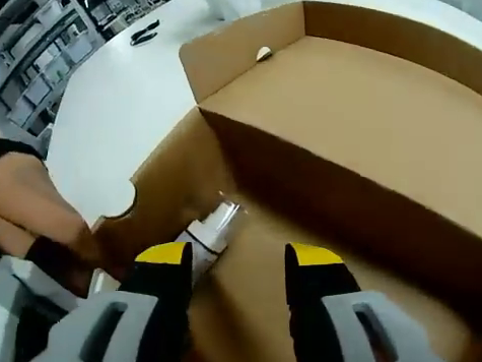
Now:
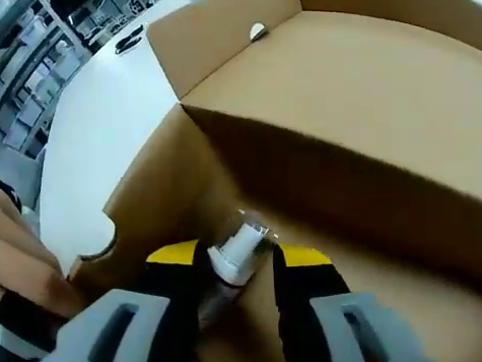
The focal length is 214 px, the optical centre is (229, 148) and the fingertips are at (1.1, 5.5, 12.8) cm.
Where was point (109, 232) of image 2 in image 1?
[129, 198]
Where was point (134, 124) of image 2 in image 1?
[144, 118]
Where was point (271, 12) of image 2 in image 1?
[277, 37]
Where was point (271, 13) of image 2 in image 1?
[277, 38]
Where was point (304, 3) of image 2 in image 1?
[308, 29]
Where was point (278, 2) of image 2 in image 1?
[284, 28]
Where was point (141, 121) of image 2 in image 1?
[152, 115]
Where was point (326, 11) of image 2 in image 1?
[328, 39]
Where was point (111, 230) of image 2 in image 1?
[131, 196]
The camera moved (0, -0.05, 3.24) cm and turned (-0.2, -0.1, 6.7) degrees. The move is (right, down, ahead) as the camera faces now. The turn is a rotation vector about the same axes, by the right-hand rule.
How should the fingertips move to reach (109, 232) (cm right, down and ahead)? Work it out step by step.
Match in image 1: (129, 198)
Lens distortion: too large to triangulate
Depth ≈ 19.9 cm
Right of the camera ≈ -13.5 cm
Down from the camera ≈ 9.4 cm
From the fingertips = (right, down, depth) - fingertips = (-13.5, 9.4, 19.9) - (1.1, 5.5, 12.8) = (-14.6, 3.9, 7.1) cm
Between the fingers? no
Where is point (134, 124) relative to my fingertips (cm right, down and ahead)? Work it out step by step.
Match in image 1: (144, 118)
Lens distortion: small
Corrected for the turn = (144, 118) rotated by (0.2, 0.1, -6.7) degrees = (141, 127)
Shift in x = 141 - 134 = 7 px, too small to triangulate
Depth ≈ 29.4 cm
Right of the camera ≈ -14.1 cm
Down from the camera ≈ -3.5 cm
From the fingertips = (right, down, depth) - fingertips = (-14.1, -3.5, 29.4) - (1.1, 5.5, 12.8) = (-15.2, -9.0, 16.6) cm
Between the fingers? no
